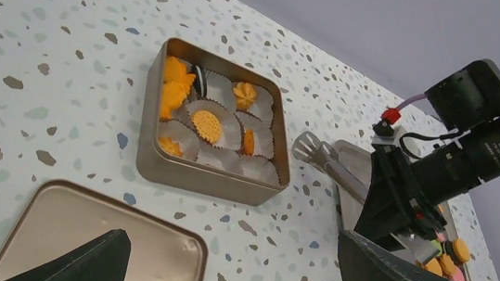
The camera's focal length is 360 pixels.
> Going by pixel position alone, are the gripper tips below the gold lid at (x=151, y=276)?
No.
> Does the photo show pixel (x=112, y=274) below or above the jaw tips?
Below.
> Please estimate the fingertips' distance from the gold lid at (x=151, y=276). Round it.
About 25cm.
